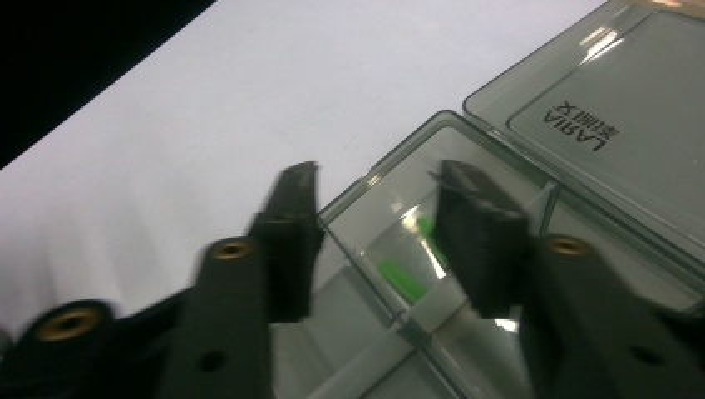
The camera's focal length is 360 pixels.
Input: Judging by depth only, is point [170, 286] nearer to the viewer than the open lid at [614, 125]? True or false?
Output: False
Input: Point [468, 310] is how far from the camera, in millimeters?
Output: That's 140 millimeters.
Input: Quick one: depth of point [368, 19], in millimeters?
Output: It's 249 millimeters away.
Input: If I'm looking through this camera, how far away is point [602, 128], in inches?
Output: I'd say 6.0 inches.
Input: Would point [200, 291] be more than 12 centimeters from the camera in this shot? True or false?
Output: False
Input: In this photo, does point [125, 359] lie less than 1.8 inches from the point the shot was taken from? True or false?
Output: False
